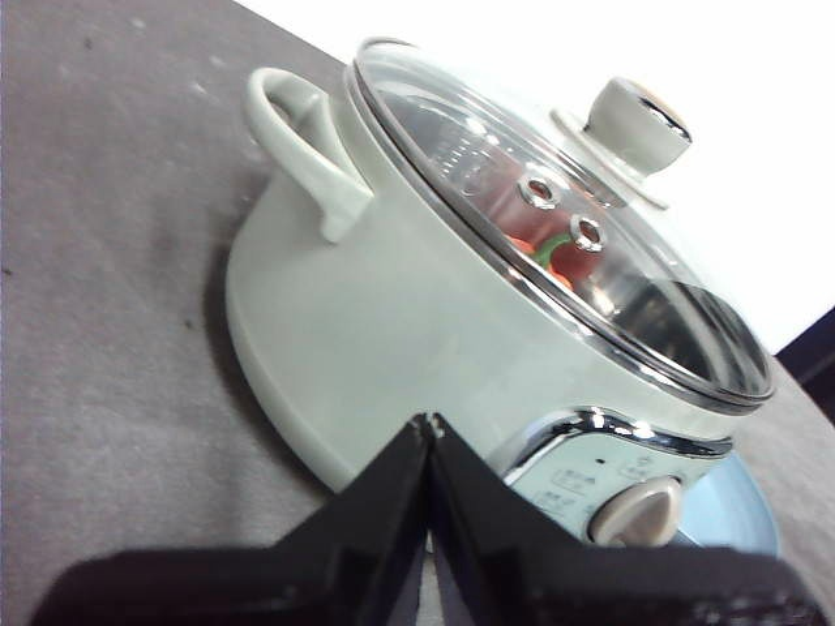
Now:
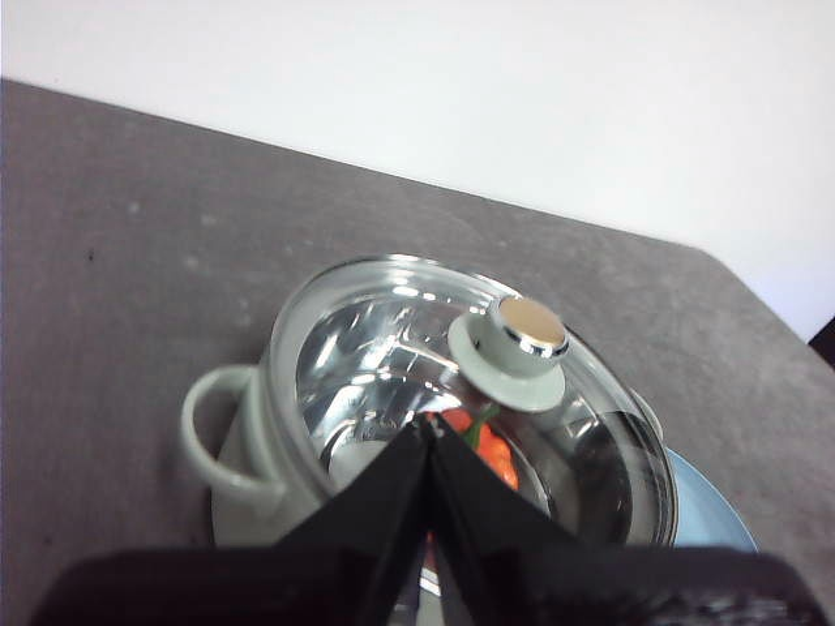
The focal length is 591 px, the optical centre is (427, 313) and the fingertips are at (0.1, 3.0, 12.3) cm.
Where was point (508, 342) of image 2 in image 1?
[638, 109]
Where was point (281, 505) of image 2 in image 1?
[363, 216]
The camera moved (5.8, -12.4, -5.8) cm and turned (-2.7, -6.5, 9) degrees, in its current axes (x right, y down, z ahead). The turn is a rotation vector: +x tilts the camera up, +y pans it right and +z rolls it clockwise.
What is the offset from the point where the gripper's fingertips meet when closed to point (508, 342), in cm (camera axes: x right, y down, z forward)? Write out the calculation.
In image 1: (638, 109)
Lens distortion: small
With the camera's turn undone = (638, 109) rotated by (2.7, 6.5, -9) degrees = (682, 29)
Shift in y = 29 - 342 = -313 px
Pixels from centre = 29 - 313 = -284 px
Depth = (focal length * move down - pixels from centre * move ahead) / shift = (591 * (-12.4) - (-284) * (-5.8)) / (-313) = (-7328.4 - 1647.2) / (-313) = -8975.6 / (-313) = 28.7 cm
Right of the camera = (x - centre x) * depth / focal length = (508 - 427) * 28.7 / 591 = 3.9 cm
Down from the camera = (y - centre y) * depth / focal length = (342 - 313) * 28.7 / 591 = 1.4 cm
From the fingertips = (right, down, depth) - fingertips = (3.9, 1.4, 28.7) - (0.1, 3.0, 12.3) = (3.8, -1.6, 16.4) cm
Would closing now pinch that exact spot? no
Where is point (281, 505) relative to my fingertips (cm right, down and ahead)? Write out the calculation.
In image 1: (363, 216)
Lens distortion: small
With the camera's turn undone = (363, 216) rotated by (2.7, 6.5, -9) degrees = (413, 194)
Shift in y = 194 - 505 = -311 px
Pixels from centre = 194 - 313 = -119 px
Depth = (focal length * move down - pixels from centre * move ahead) / shift = (591 * (-12.4) - (-119) * (-5.8)) / (-311) = (-7328.4 - 690.2) / (-311) = -8018.6 / (-311) = 25.8 cm
Right of the camera = (x - centre x) * depth / focal length = (281 - 427) * 25.8 / 591 = -6.4 cm
Down from the camera = (y - centre y) * depth / focal length = (505 - 313) * 25.8 / 591 = 8.4 cm
From the fingertips = (right, down, depth) - fingertips = (-6.4, 8.4, 25.8) - (0.1, 3.0, 12.3) = (-6.5, 5.4, 13.5) cm
Would closing now pinch that exact spot? no
